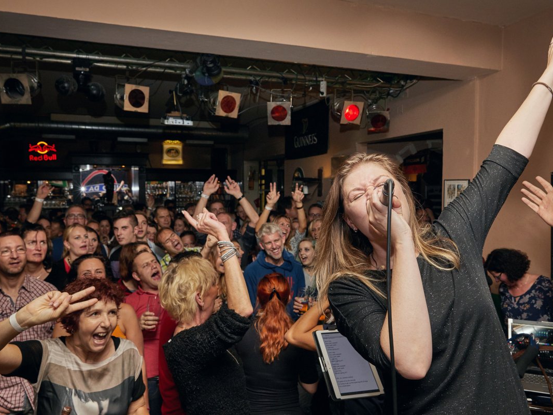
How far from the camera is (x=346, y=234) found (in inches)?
47.5

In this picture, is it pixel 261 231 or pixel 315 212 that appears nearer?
pixel 261 231

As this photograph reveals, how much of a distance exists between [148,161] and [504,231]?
10.5 metres

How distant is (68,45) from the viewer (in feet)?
17.8

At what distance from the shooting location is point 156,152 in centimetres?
1338

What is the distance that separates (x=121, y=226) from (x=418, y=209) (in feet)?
10.1

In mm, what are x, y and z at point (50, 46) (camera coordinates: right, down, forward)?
(-2773, -1968, 5262)

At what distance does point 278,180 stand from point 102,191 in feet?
16.0

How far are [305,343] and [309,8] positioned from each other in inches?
103

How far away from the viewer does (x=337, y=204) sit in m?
1.18

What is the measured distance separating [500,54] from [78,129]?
7997mm

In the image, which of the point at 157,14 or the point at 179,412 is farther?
the point at 157,14

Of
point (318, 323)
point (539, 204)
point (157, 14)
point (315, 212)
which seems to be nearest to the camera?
point (539, 204)

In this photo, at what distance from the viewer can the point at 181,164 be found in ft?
44.1

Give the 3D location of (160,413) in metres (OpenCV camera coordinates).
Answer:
(-0.67, 1.18, 2.48)

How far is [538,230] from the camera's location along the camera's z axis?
395 cm

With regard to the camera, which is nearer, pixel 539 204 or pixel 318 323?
pixel 539 204

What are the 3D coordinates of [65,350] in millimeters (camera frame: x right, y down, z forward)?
(-844, 570, 1712)

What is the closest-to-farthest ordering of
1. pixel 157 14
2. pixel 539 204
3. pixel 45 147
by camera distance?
pixel 539 204, pixel 157 14, pixel 45 147

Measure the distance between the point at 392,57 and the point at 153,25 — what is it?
6.60 ft

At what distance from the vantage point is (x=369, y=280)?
1.02 meters

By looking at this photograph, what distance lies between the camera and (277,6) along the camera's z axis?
11.1 feet

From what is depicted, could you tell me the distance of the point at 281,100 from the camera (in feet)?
17.9
